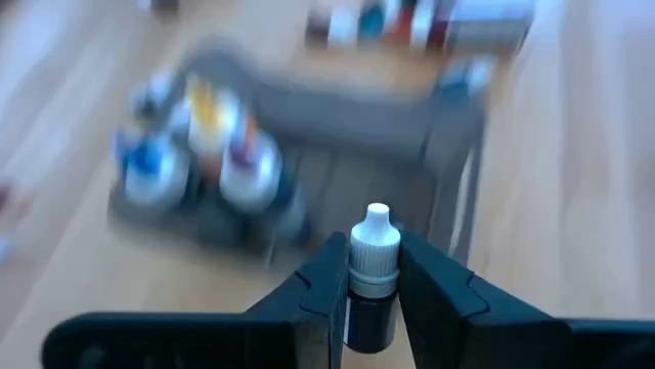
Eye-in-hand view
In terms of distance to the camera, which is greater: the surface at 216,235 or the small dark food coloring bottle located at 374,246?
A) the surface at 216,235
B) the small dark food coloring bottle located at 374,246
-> A
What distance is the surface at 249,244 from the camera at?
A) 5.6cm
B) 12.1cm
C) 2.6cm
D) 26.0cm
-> D
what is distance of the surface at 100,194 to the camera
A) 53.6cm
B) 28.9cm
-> B
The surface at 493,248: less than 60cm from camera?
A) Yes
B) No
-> A
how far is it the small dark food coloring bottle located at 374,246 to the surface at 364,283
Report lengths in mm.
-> 11mm
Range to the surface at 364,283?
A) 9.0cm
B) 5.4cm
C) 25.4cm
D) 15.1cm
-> A
